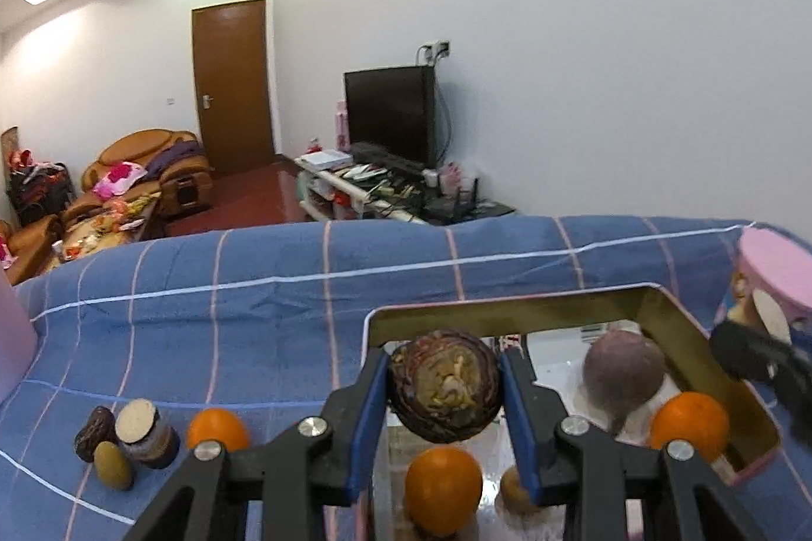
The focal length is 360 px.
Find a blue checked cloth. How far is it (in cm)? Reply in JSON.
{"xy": [246, 320], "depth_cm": 22.2}
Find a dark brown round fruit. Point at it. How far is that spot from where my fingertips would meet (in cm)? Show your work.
Where the fingertips would meet: at (442, 361), depth ~ 13.1 cm
Dark brown round fruit: at (445, 394), depth ~ 10.0 cm
Forward = object depth - fingertip depth = 10.0 - 13.1 = -3.1 cm
Right of the fingertips ~ 0.1 cm
Down from the fingertips ~ 0.2 cm
Straight-line distance = sqrt(forward**2 + right**2 + down**2) = sqrt((-3.1)**2 + 0.1**2 + 0.2**2) = 3.1 cm
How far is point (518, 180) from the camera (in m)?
1.312
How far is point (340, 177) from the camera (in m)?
1.731
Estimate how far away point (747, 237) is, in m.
0.209
